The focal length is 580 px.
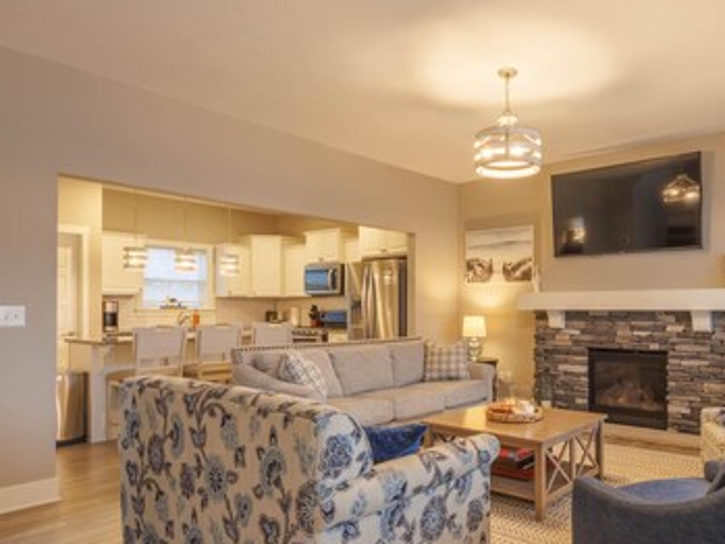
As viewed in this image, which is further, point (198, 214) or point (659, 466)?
point (198, 214)

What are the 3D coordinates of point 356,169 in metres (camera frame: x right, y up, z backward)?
(-0.01, 1.02, -6.00)

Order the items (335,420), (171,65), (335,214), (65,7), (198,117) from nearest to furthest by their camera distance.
(335,420) < (65,7) < (171,65) < (198,117) < (335,214)

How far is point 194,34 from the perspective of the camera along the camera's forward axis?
360 cm

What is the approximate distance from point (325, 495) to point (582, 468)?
2541 mm

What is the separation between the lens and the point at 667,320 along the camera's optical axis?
16.2ft

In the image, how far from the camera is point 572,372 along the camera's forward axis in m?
5.60

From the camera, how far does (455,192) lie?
7.04 metres

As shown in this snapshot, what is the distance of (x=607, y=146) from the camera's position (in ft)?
17.3

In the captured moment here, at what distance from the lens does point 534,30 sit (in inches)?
124

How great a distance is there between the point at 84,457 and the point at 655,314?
5.01 meters

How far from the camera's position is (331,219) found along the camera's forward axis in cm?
575

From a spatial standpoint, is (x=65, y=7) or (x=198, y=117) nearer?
(x=65, y=7)

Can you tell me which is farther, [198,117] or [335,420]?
[198,117]

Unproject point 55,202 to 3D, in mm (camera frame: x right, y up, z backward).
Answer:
(-1892, 425, -4168)

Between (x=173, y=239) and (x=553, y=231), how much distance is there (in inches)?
200

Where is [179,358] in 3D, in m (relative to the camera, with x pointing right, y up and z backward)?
(-1.57, -0.78, -5.55)

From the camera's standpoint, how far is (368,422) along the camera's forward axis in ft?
14.1

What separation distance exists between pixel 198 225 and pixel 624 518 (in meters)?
7.58

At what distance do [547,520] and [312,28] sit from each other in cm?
302

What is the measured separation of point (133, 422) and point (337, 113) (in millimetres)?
2935

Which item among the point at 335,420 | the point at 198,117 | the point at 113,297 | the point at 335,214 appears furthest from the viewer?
the point at 113,297

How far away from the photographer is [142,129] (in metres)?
4.55
